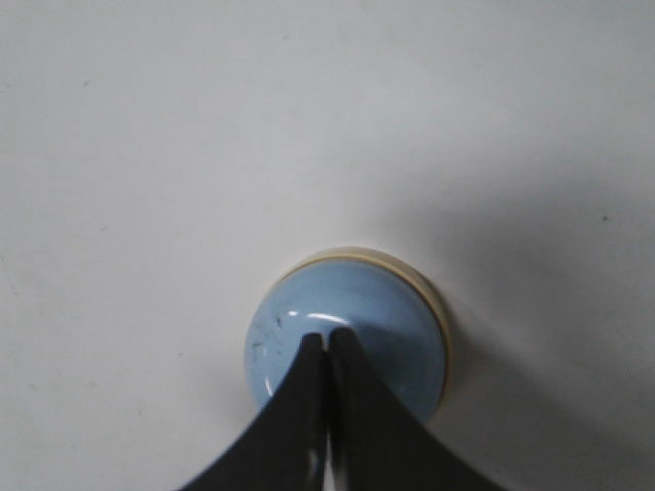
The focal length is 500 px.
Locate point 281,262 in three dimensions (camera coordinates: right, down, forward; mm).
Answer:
(-14, 8, 144)

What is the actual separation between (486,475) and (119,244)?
0.413ft

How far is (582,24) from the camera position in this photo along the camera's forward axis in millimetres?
124

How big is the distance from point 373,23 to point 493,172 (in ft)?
0.17

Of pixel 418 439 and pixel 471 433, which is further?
pixel 471 433

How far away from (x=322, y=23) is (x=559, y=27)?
0.06m

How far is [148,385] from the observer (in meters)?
0.16

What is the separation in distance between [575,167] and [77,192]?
0.14 metres

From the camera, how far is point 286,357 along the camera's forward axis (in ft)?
0.40

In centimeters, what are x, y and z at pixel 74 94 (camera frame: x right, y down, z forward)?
(-7.8, -4.3, 15.4)

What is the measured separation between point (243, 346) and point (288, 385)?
0.207 feet

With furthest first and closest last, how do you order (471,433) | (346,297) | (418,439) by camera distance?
(471,433), (346,297), (418,439)

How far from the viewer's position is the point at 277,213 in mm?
144

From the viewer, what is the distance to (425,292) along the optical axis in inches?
5.07

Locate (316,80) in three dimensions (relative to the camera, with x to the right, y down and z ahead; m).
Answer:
(-0.004, -0.043, 0.139)

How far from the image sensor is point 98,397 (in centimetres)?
16.0

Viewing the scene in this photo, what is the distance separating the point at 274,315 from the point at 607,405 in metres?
0.09

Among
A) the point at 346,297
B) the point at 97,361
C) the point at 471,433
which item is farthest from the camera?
the point at 97,361

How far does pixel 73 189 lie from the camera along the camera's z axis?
156 millimetres

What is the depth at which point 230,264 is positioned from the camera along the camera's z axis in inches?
5.81

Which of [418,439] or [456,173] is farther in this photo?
[456,173]

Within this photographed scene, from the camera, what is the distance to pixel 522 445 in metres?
0.14

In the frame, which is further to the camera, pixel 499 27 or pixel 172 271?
pixel 172 271
